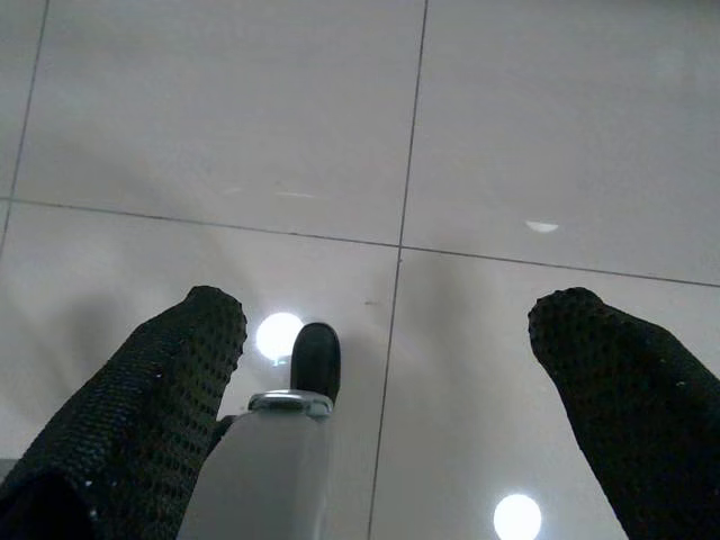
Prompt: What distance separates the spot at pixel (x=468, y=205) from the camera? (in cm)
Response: Looks like 64.8 cm.

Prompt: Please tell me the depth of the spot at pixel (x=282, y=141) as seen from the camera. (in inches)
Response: Maybe 25.6 in.

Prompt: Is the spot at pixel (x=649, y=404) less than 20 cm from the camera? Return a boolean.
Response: True

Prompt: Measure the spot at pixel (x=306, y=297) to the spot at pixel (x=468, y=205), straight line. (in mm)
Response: Straight line: 264 mm.

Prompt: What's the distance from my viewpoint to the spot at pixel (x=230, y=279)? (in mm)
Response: That's 632 mm.

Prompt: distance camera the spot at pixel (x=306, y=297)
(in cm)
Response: 63.4 cm.

